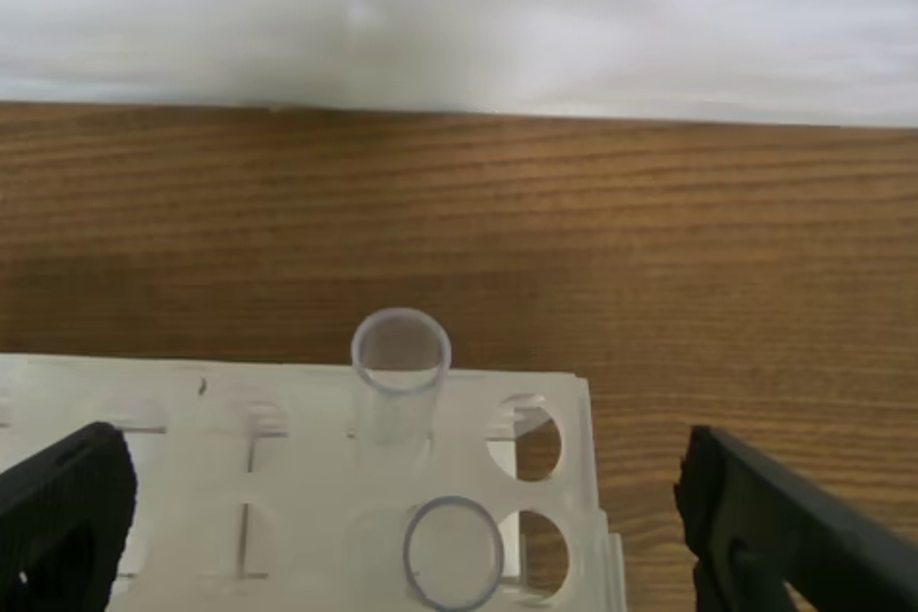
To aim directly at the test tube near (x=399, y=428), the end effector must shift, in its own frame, down.
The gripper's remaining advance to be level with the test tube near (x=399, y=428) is 3.4 cm.
